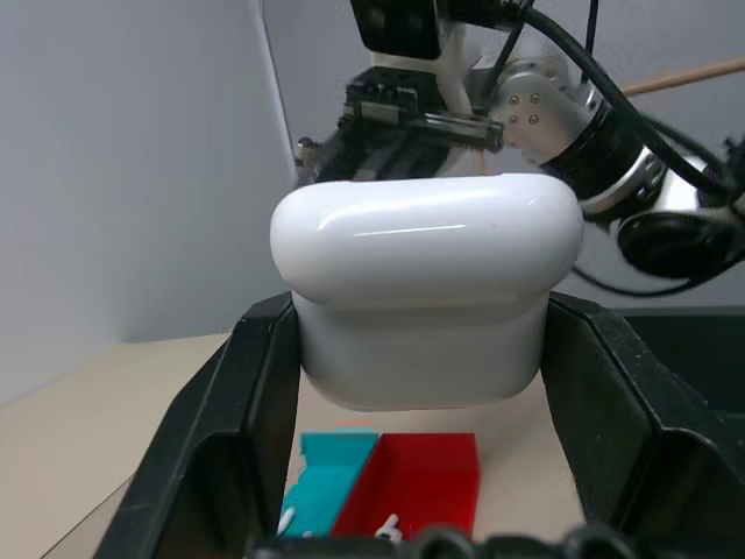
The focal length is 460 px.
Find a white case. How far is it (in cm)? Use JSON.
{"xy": [420, 280], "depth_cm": 7.2}
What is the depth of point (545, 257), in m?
0.07
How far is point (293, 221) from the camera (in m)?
0.07
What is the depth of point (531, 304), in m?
0.08
